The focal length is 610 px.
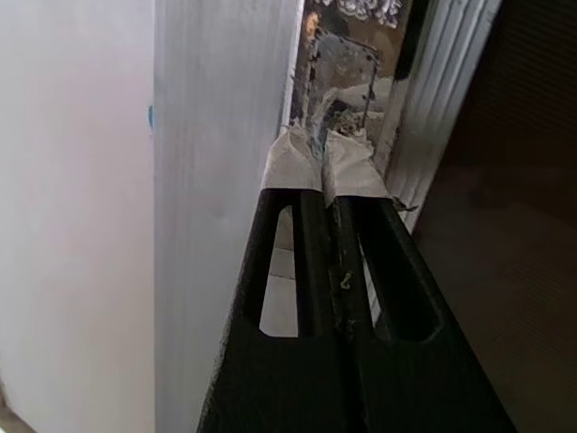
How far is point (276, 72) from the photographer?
0.148 metres

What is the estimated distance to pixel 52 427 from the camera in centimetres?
110.7

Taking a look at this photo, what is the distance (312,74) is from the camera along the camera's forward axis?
4.98 inches

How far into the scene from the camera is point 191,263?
21.2cm

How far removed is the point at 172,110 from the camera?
174 millimetres

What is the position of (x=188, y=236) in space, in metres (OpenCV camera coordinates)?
(-0.034, 0.007, 0.204)

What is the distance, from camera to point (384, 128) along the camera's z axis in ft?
0.406

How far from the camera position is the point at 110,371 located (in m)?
0.819

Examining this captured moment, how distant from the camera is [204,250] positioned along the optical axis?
0.669ft

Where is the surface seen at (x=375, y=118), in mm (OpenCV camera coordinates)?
(17, -20, 124)

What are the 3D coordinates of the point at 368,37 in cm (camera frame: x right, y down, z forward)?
(1.5, -3.5, 11.6)

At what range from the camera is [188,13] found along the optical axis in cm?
15.1
